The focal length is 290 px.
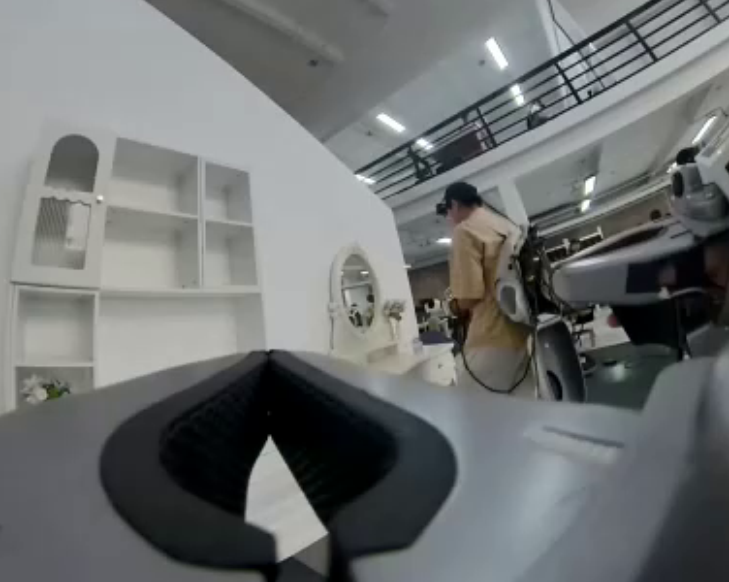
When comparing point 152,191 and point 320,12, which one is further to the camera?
point 320,12

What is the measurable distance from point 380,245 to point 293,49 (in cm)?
448.6

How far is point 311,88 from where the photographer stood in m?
5.016

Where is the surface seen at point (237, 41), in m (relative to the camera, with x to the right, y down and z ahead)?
(-1.889, -4.125, 3.375)

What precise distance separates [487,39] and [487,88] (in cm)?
117.6

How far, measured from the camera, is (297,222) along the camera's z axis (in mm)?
1883

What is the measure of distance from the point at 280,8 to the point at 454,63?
3.766 m

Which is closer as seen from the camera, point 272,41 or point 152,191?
point 152,191

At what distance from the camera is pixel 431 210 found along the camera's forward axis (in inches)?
202.09

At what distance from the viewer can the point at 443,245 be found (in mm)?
7620

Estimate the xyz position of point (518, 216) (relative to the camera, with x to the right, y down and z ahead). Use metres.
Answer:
(2.196, -0.932, 4.049)

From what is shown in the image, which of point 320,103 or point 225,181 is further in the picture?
point 320,103

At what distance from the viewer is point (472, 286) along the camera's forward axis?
1461 mm

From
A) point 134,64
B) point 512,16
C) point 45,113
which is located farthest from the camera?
point 512,16

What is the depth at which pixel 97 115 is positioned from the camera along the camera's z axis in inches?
32.39

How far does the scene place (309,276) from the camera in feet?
6.195

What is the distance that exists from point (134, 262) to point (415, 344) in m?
2.165

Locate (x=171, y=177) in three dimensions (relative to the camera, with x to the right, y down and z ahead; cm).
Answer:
(-93.8, -53.6, 114.7)

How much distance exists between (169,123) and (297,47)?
15.425ft

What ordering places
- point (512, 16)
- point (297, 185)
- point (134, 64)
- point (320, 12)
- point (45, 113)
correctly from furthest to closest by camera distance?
1. point (512, 16)
2. point (320, 12)
3. point (297, 185)
4. point (134, 64)
5. point (45, 113)

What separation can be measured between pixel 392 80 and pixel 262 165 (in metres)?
5.066

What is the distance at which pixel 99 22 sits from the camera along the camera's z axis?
2.435 feet

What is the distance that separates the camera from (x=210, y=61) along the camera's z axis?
4.699ft
